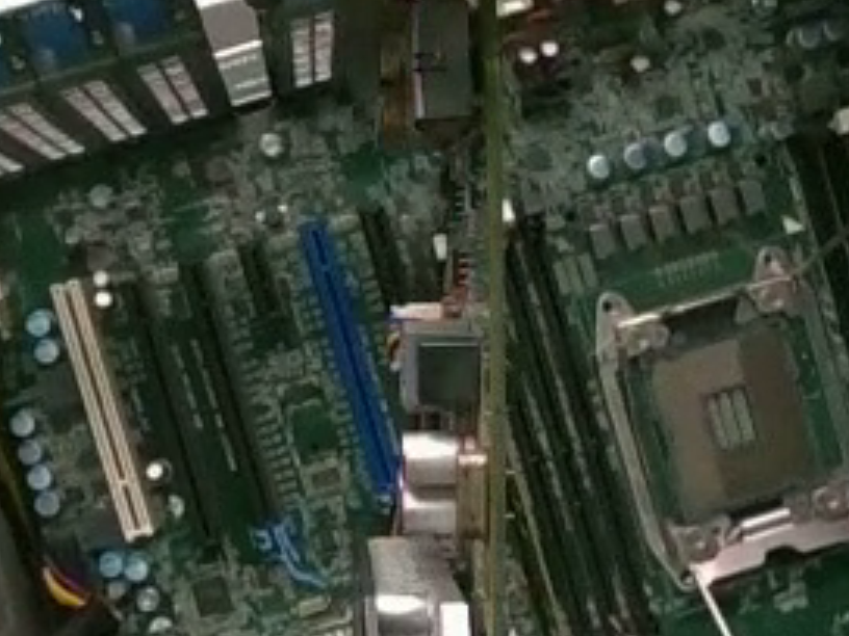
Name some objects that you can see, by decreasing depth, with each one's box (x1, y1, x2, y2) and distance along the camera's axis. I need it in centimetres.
1. blue plastic object: [300, 221, 400, 502], 39.9 cm
2. blue plastic object: [22, 3, 94, 75], 28.6 cm

